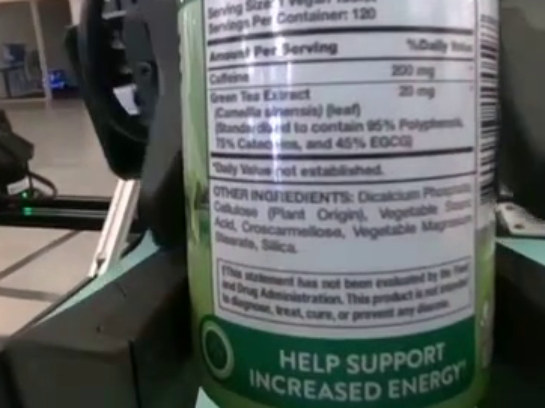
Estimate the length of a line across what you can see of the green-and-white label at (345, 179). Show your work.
Physical span ≈ 4.1 cm
Endpoints: (208, 179), (491, 181)
Apparent span = √((491 − 208)² + (181 − 179)²) = 283 px
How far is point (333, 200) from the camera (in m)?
0.064
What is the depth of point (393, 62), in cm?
6.2
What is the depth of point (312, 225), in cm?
6.4
